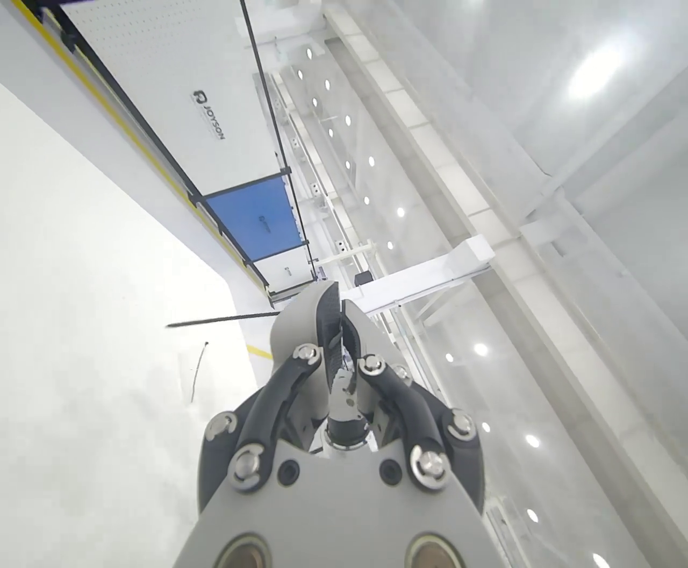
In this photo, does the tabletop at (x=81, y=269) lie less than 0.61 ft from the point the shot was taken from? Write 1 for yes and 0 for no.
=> 0
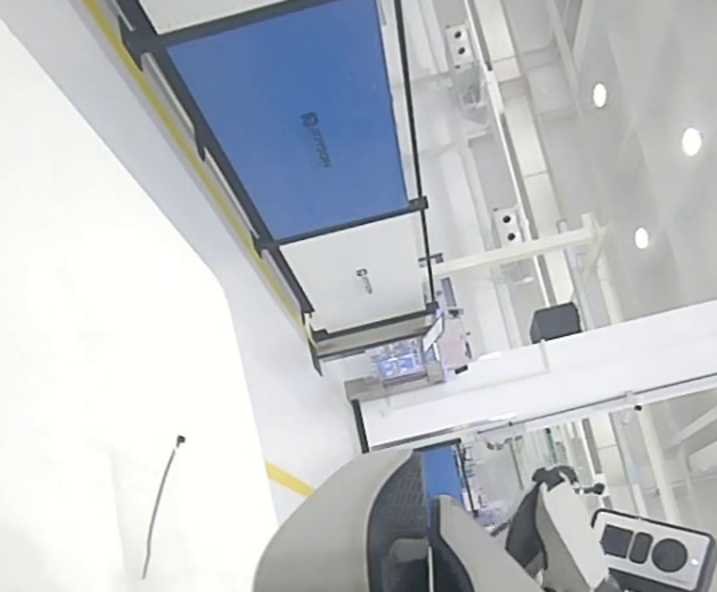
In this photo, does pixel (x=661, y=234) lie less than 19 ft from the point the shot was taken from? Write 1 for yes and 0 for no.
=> 1
